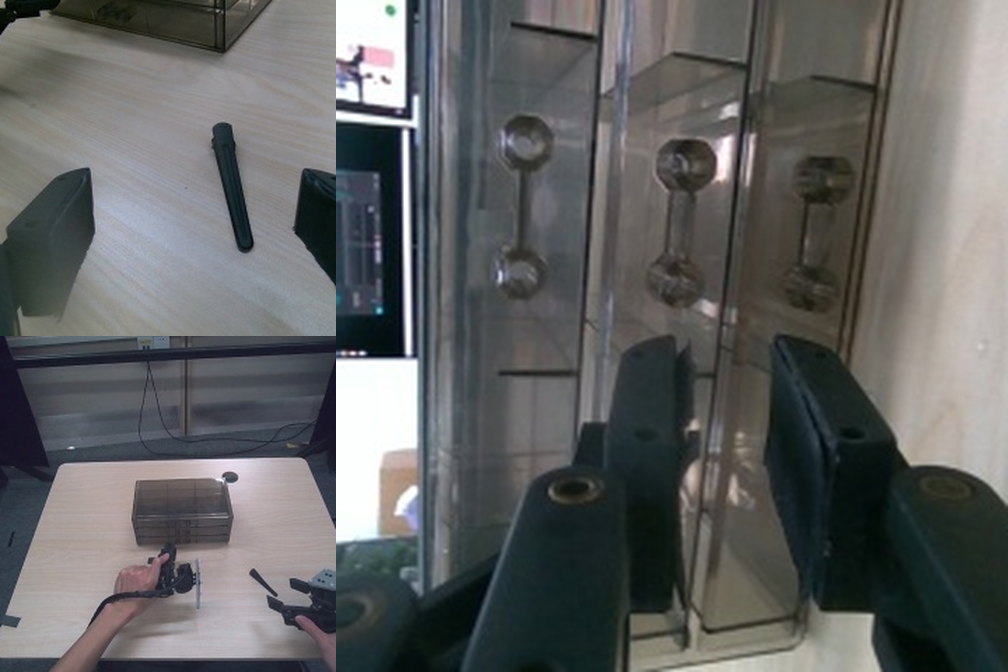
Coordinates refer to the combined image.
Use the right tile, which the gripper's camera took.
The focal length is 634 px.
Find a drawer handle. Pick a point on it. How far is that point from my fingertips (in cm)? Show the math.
Where the fingertips would meet: pixel (718, 391), depth ≈ 11.4 cm
Drawer handle: pixel (680, 222), depth ≈ 14.2 cm
Ahead = object depth - fingertip depth = 14.2 - 11.4 = 2.8 cm
Right of the fingertips ≈ -0.6 cm
Down from the fingertips ≈ -3.6 cm
Total distance = sqrt(ahead^2 + right^2 + down^2) = sqrt(2.8^2 + (-0.6)^2 + (-3.6)^2) = 4.6 cm
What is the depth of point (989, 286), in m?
0.12
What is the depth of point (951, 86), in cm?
13.4
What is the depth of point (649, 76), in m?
0.13
